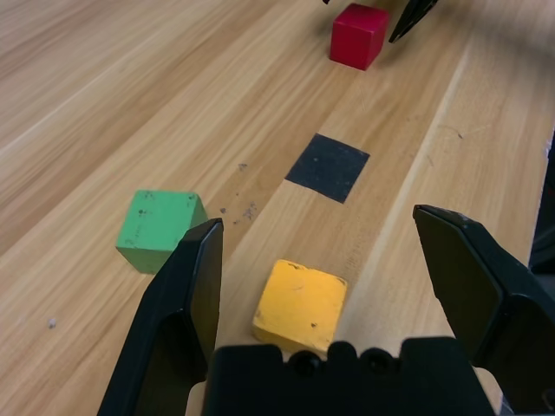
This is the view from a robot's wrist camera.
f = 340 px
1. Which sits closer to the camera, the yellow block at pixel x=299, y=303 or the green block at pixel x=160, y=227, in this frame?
The yellow block.
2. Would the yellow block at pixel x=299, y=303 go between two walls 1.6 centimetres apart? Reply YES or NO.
NO.
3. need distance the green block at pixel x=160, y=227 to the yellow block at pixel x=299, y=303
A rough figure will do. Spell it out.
Nine centimetres.
